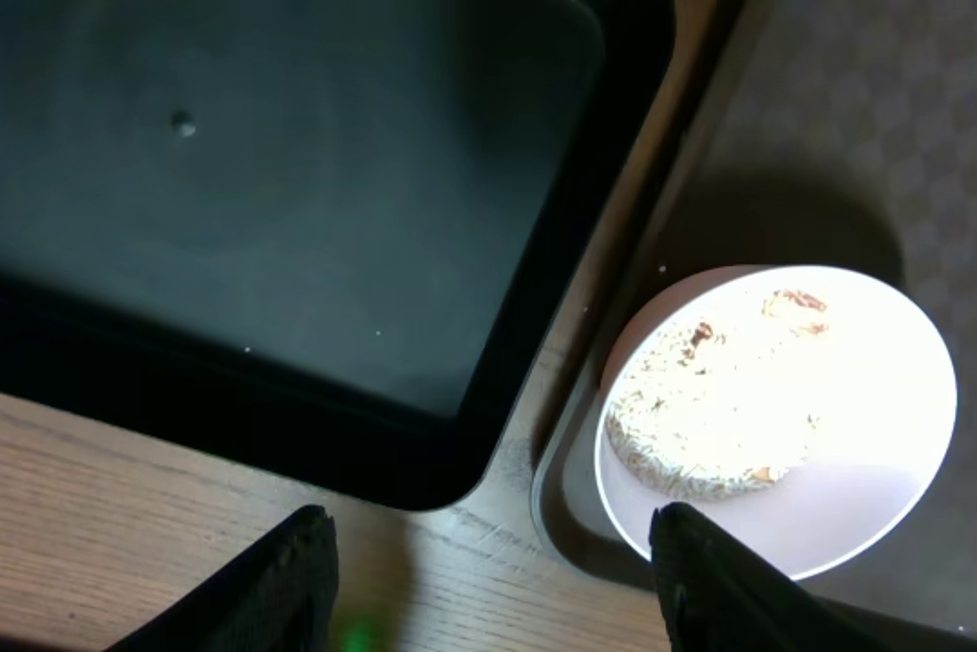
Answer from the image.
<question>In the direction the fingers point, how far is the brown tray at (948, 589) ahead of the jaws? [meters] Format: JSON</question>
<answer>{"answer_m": 0.13}</answer>
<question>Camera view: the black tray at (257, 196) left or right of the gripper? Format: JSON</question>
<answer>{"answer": "left"}</answer>
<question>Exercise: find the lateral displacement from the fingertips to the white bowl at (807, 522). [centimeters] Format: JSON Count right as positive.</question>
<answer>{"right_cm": 12}</answer>
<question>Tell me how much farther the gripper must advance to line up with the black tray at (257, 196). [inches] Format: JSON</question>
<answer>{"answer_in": 5}</answer>
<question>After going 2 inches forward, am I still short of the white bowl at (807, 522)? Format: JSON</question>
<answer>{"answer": true}</answer>
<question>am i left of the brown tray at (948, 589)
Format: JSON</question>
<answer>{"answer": true}</answer>
